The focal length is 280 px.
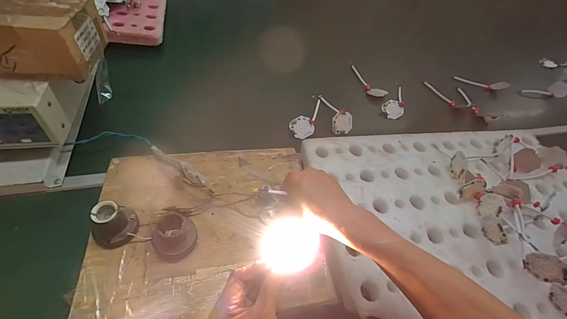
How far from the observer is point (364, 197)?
468 millimetres

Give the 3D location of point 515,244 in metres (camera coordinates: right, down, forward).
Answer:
(0.346, 0.127, 0.415)

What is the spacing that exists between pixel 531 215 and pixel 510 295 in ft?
0.493

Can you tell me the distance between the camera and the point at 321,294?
38.5 cm

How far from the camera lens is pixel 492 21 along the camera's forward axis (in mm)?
1286

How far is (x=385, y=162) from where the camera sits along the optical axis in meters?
0.518

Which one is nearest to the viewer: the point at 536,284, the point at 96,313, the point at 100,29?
the point at 96,313

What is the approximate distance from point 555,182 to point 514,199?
0.127 metres

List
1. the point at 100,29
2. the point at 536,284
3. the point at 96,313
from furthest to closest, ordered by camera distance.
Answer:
1. the point at 100,29
2. the point at 536,284
3. the point at 96,313

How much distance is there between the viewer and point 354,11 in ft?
6.687

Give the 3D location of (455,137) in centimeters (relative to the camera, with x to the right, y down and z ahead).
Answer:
(35.3, -4.5, 57.2)

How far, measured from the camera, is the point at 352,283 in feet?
1.263

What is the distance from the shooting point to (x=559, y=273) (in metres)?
0.389

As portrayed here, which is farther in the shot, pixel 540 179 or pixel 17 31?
pixel 540 179

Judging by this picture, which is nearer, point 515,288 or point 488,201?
point 515,288

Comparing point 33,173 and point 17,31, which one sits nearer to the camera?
point 17,31

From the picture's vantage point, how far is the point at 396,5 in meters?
1.733

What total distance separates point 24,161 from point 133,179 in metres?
0.163

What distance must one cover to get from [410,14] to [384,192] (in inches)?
63.29

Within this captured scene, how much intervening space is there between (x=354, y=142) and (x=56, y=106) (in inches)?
19.97

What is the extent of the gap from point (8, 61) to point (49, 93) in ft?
0.210

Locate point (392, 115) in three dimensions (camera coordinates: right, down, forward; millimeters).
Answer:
(258, -105, 662)

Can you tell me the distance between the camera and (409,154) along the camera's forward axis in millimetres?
537
